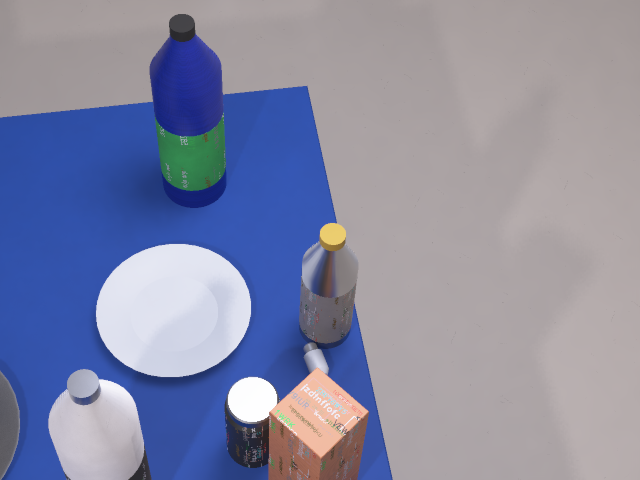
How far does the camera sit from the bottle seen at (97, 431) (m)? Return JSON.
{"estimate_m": 1.12}
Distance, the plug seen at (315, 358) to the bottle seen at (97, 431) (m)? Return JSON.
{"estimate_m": 0.38}
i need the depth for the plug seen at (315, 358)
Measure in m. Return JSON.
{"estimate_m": 1.44}
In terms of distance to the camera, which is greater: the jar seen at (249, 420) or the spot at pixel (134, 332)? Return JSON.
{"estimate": "spot at pixel (134, 332)"}
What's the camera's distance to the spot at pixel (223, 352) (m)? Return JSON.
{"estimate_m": 1.45}
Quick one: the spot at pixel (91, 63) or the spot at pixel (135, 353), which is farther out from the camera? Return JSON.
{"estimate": "spot at pixel (91, 63)"}
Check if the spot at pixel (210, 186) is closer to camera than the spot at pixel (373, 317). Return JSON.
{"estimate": true}
